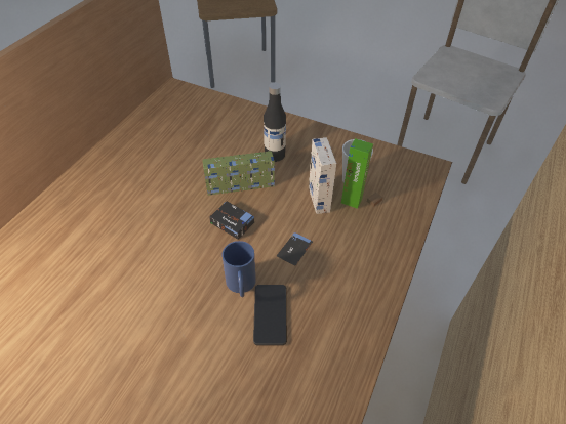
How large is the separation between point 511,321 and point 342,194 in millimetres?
487

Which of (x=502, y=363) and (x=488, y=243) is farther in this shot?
(x=488, y=243)

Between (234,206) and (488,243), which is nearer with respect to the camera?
(234,206)

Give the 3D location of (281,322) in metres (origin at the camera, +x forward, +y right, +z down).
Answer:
(1.010, -0.003, 0.236)

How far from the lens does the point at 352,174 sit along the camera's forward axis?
45.75 inches

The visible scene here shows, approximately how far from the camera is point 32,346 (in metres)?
0.975

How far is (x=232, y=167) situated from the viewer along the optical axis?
3.951ft

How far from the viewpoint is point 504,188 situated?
2414 millimetres

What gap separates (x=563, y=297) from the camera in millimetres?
737

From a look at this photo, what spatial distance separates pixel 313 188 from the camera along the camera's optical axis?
1222mm

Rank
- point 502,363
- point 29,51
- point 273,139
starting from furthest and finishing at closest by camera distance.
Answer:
point 273,139 > point 29,51 > point 502,363

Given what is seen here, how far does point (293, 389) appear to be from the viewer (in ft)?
3.026

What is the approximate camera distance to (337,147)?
1396mm

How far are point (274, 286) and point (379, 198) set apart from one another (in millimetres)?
386

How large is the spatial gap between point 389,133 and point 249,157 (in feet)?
5.423

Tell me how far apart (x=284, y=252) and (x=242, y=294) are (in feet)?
0.601

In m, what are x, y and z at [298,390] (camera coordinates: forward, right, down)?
(0.921, 0.031, 0.350)

